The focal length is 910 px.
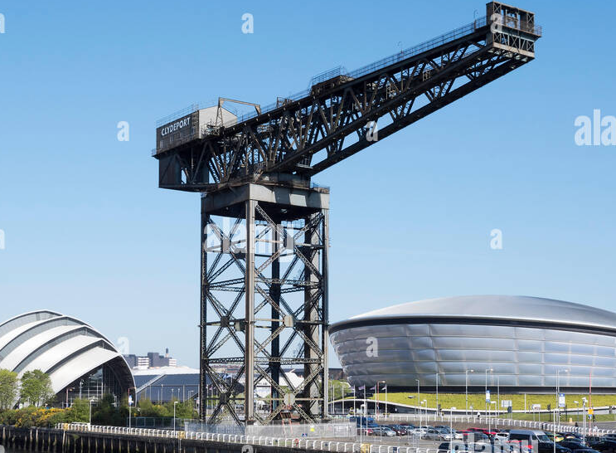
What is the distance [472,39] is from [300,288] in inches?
987

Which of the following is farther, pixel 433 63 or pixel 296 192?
pixel 296 192

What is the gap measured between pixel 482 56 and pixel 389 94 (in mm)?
7542

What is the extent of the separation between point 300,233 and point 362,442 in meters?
18.2

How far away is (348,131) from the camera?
2678 inches

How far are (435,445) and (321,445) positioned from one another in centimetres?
1212

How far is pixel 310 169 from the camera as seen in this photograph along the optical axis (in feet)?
245

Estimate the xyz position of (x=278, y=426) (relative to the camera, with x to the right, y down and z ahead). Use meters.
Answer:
(-2.37, 15.98, 72.02)

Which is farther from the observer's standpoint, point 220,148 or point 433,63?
point 220,148

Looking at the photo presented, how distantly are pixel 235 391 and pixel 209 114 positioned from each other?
23729mm

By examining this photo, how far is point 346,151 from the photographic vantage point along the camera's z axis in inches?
2802

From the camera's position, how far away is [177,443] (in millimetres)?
75713

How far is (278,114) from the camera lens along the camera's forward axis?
72115 mm

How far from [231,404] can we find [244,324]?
25.2 ft

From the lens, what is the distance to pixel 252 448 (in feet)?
221

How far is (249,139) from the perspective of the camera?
74.9m

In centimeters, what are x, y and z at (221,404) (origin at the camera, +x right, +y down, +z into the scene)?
(-731, 1508, 7633)

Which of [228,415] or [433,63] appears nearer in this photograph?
[433,63]

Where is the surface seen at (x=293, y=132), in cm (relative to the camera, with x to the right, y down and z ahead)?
(-120, -735, 7192)

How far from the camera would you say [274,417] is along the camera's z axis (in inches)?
2902

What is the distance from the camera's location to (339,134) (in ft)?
225
